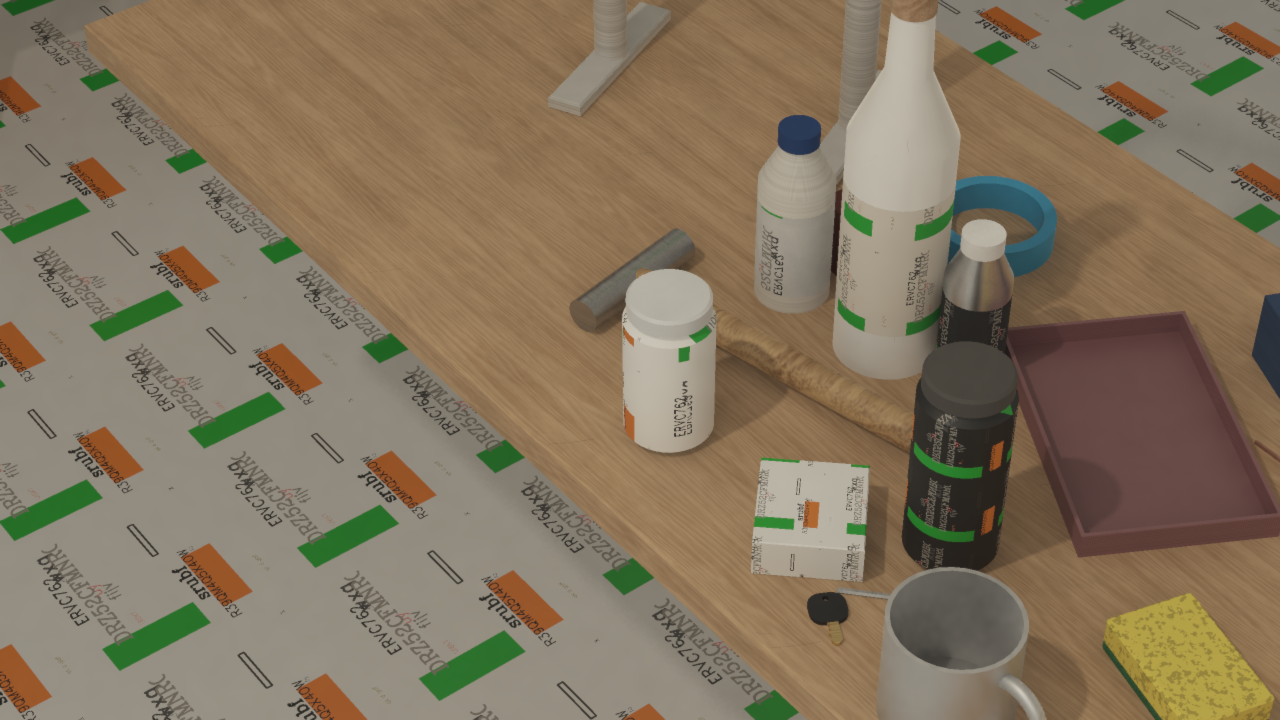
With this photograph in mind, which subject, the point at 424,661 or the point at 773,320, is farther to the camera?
the point at 424,661

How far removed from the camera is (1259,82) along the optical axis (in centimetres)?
340.1

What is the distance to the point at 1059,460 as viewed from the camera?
160.9cm

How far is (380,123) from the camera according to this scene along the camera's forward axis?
191.1 centimetres

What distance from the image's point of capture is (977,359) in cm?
145.9

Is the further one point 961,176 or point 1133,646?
point 961,176

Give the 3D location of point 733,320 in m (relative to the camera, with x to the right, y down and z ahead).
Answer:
(0.067, -0.028, 1.686)

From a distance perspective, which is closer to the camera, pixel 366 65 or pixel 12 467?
pixel 366 65

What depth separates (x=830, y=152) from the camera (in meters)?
1.858

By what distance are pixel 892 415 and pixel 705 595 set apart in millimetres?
194

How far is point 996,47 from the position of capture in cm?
347.0

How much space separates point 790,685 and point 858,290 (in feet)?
0.987

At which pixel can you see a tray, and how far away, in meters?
(1138, 435), 1.627 meters

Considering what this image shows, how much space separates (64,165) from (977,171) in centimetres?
176.1

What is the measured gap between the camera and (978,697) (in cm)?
137.9

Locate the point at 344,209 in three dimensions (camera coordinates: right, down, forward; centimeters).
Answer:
(-22.8, -11.6, 182.6)

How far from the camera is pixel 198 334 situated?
2.994 meters

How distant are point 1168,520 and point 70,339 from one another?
178.2 centimetres
